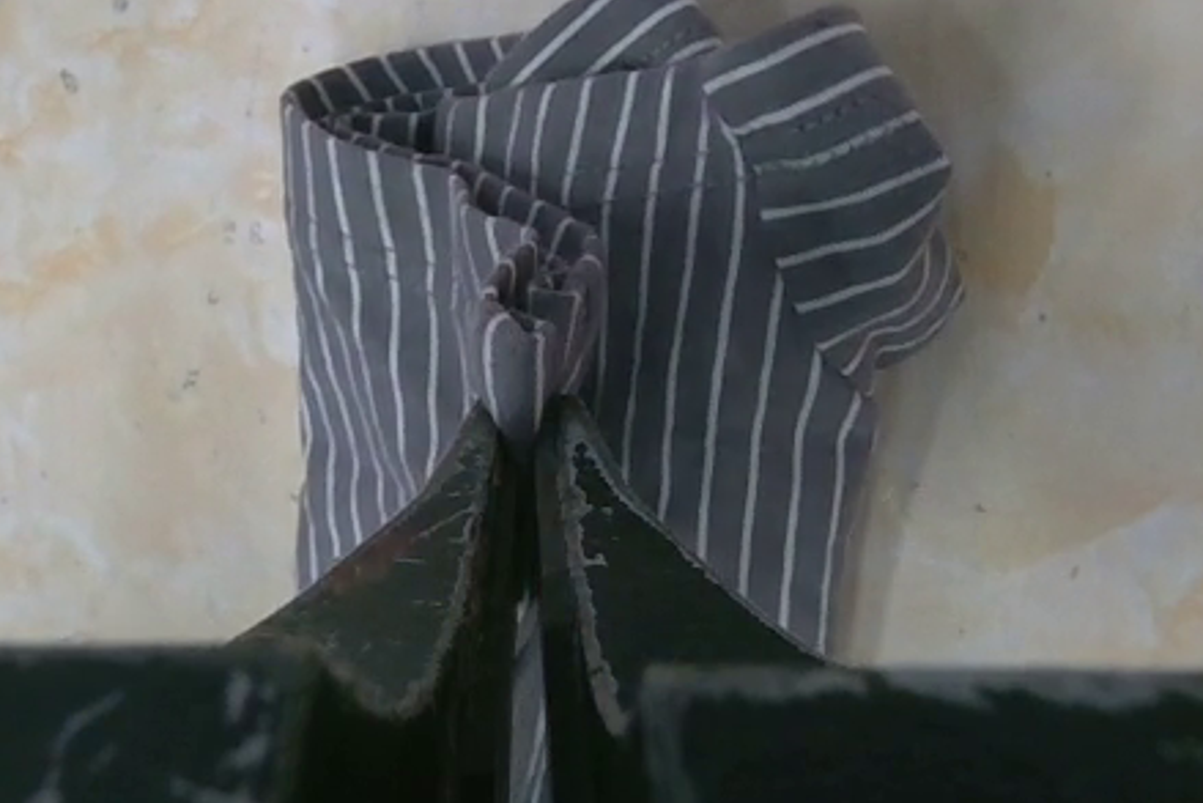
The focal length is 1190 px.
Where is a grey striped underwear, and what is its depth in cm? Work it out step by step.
Position in the image: (617, 201)
Opposite edges: (292, 243), (939, 326)
Size in pixels = sqrt((939 - 292)^2 + (326 - 243)^2) = 652 px
Actual size: about 10.2 cm
Depth = focal length * actual size / size in pixels = 1190 * 10.2 / 652 = 18.6 cm
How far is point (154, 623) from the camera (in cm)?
26.7
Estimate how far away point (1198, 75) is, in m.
0.152
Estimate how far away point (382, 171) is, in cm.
17.3
